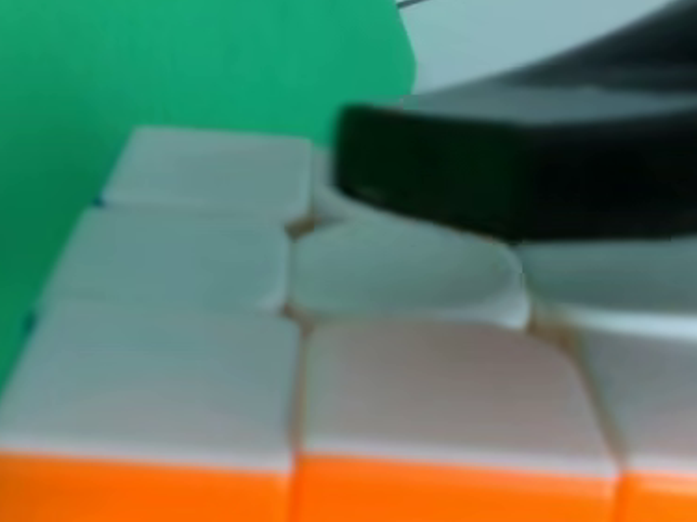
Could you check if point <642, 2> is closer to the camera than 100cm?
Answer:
Yes.
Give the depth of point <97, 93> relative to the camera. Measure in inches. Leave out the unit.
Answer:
17.3
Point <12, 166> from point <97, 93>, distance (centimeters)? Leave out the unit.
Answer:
6.1
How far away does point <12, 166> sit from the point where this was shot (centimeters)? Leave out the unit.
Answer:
39.1
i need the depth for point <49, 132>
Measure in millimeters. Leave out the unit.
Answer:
410
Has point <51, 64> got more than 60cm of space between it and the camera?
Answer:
No.
